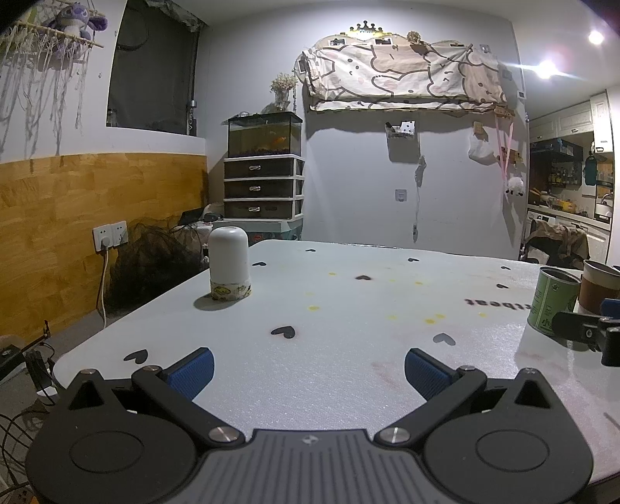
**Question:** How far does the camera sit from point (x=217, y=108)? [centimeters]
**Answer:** 129.2 cm

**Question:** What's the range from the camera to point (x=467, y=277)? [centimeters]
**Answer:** 52.6 cm

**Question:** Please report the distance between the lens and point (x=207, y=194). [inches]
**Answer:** 57.3 in

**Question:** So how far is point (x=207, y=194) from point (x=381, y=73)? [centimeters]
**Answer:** 108.5 cm

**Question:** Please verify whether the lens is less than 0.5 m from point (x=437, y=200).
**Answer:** no

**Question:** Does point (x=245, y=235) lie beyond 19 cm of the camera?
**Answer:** yes

